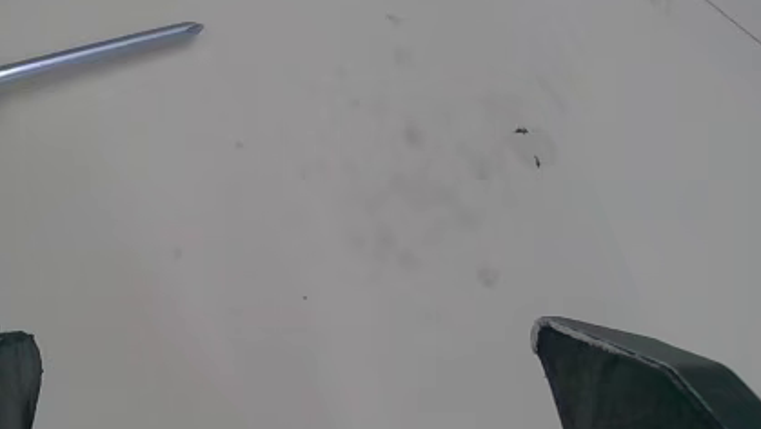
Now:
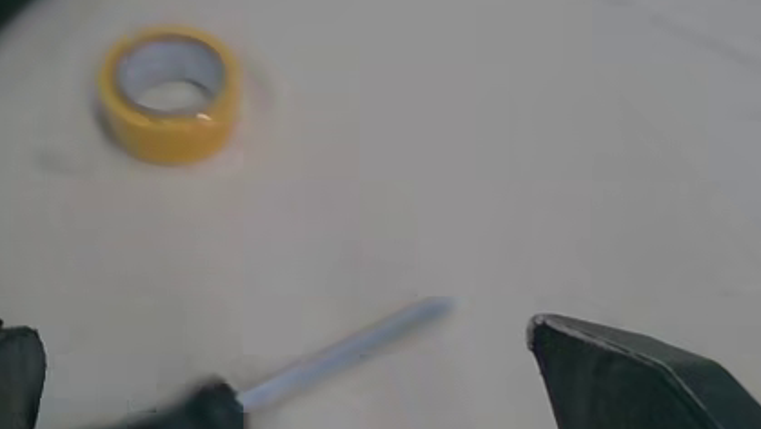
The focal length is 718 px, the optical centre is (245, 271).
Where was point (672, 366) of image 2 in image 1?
on the gripper
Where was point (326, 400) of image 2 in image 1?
[55, 99]
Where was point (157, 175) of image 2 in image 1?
out of view
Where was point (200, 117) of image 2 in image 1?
out of view
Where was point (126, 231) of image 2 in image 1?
out of view
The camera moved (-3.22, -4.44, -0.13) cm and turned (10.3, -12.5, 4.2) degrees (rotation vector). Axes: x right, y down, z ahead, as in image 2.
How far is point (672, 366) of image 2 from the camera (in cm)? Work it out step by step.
Same point in image 1: it moves with the camera, so can't triangulate
Depth by eye ~ 7.1 cm
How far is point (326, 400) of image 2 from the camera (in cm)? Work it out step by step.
Same point in image 1: (55, 99)
Lens distortion: small
With the camera's turn undone = (55, 99) rotated by (-10.3, 12.5, -4.2) degrees = (212, 243)
Disparity in y = 243 - 400 = -157 px
Pixels from centre = 243 - 271 = -28 px
Depth = (focal length * move down - pixels from centre * move ahead) / disparity = (718 * (-4.44) - (-28) * (-0.13)) / (-157) = (-3187.92 - 3.64) / (-157) = -3191.56 / (-157) = 20.3 cm
